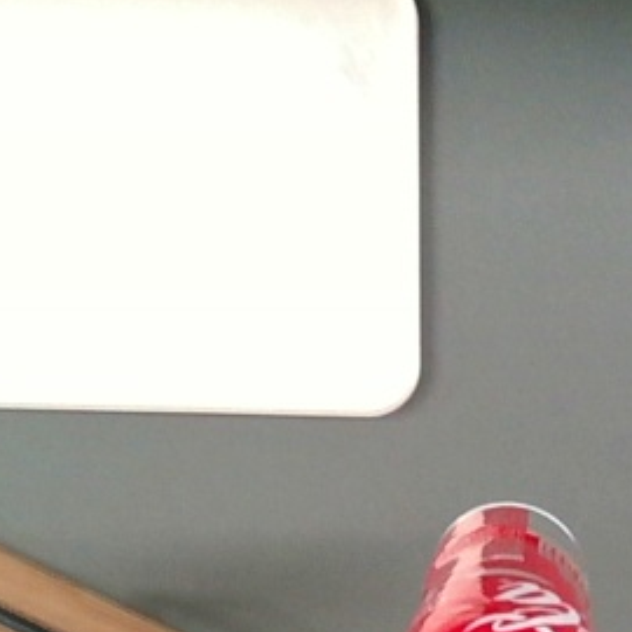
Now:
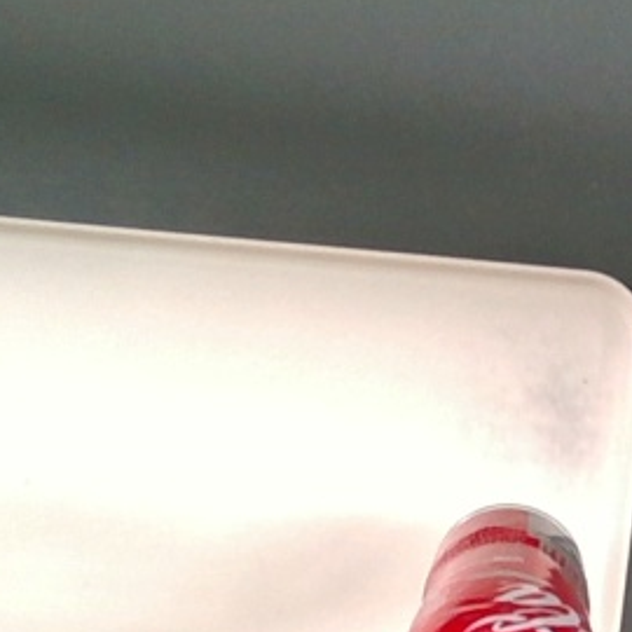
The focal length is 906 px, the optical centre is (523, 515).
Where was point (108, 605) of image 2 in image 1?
[16, 282]
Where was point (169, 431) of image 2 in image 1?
[45, 129]
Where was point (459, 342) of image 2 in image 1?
[267, 29]
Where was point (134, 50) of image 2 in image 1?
out of view
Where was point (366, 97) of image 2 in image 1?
out of view
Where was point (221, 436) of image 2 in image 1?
[87, 129]
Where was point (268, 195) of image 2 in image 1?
out of view
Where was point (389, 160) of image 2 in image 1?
out of view
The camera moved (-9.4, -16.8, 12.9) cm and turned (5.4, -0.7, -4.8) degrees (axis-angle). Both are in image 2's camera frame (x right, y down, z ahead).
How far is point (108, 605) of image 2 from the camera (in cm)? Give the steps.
Same point in image 1: (16, 282)
Lens distortion: small
With the camera's turn undone = (16, 282) rotated by (-5.4, 0.7, 4.8) degrees = (58, 333)
Shift in y = 333 - 605 = -272 px
Pixels from centre = 333 - 515 = -182 px
Depth = (focal length * move down - pixels from centre * move ahead) / shift = (906 * (-16.8) - (-182) * 12.9) / (-272) = (-15220.8 - (-2347.8)) / (-272) = -12873 / (-272) = 47.3 cm
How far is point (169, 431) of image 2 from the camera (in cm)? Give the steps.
Same point in image 1: (45, 129)
Lens distortion: too large to triangulate
Depth ~ 45.1 cm
